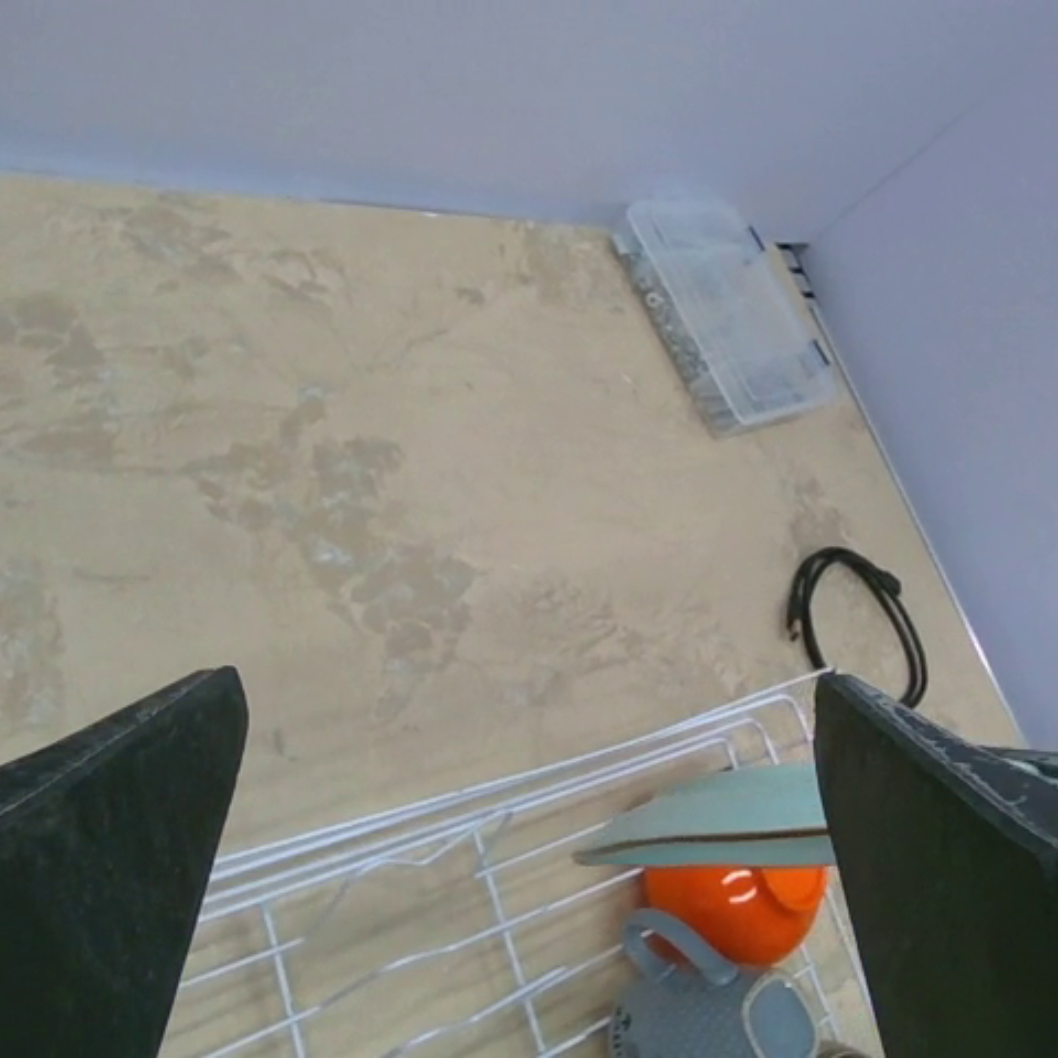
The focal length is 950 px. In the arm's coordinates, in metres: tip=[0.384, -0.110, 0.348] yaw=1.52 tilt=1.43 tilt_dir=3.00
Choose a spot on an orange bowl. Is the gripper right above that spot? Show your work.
Orange bowl: at (743, 904)
Where the gripper would land: (111, 955)
Offset right in the picture ≈ 0.287 m
Offset up in the picture ≈ 0.041 m
Picture right, in the arm's axes = (cos(yaw), sin(yaw)) = (cos(1.52), sin(1.52)) = (0.051, 0.999)
Picture up, in the arm's axes = (-sin(yaw), cos(yaw)) = (-0.999, 0.051)
Move = offset right × picture right + offset up × picture up = 0.287 × (0.051, 0.999) + 0.041 × (-0.999, 0.051) = (-0.026, 0.289) m
Goal = tip + move = (0.384, -0.110) + (-0.026, 0.289) = (0.358, 0.179) m
Length of the move = √((-0.026)² + 0.289²) = 0.290 m
Lined up (within 0.02 m)? 0.290 ≥ 0.02, so no
